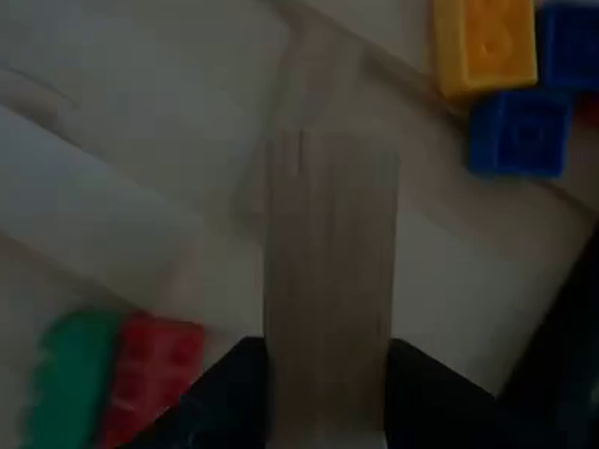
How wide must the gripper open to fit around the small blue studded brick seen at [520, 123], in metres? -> About 0.038 m, judging by the image.
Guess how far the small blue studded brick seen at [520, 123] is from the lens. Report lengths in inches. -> The camera is 7.7 in from the small blue studded brick seen at [520, 123].
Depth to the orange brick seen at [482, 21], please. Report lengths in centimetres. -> Depth: 18.8 cm.
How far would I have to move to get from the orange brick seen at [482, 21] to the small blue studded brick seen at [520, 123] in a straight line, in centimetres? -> They're about 4.2 cm apart.
